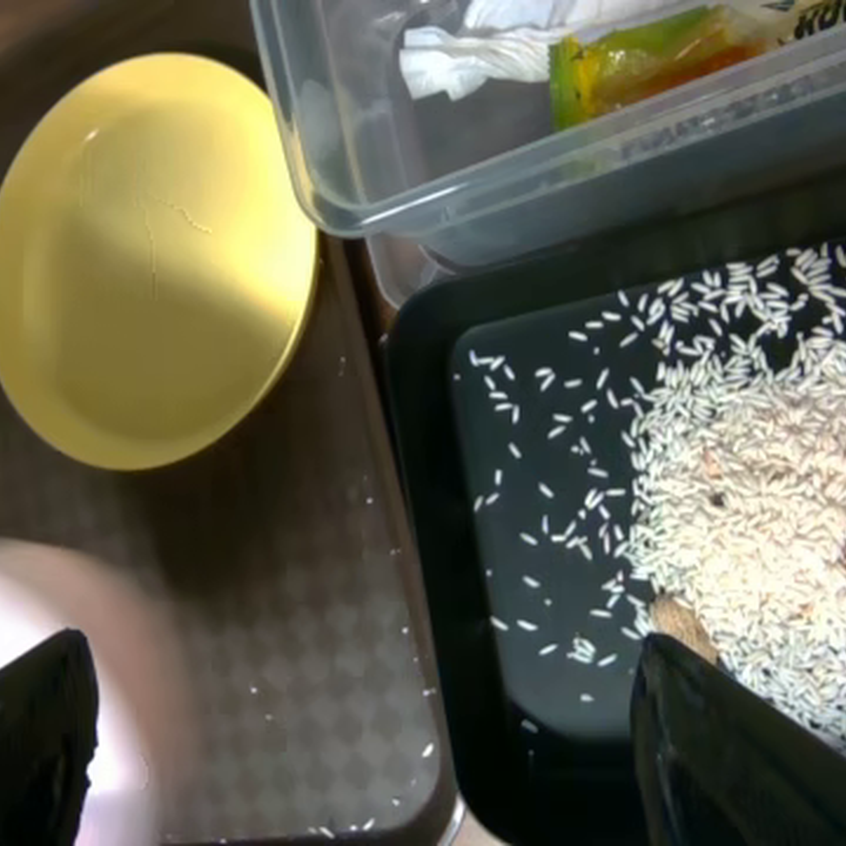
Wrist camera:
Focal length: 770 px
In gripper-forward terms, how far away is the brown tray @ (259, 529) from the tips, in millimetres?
Approx. 206 millimetres.
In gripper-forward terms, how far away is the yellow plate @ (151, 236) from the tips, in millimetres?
Approx. 286 millimetres.
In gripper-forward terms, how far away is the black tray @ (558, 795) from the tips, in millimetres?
Approx. 120 millimetres.
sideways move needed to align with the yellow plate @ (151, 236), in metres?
0.097 metres left to line up with the yellow plate @ (151, 236).
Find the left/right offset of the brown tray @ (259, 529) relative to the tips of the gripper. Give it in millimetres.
Around 42 millimetres left.
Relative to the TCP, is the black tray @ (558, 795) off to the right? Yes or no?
Yes.
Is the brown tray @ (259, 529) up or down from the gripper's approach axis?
To aim directly at the brown tray @ (259, 529), the end effector must shift, in its own frame, down.
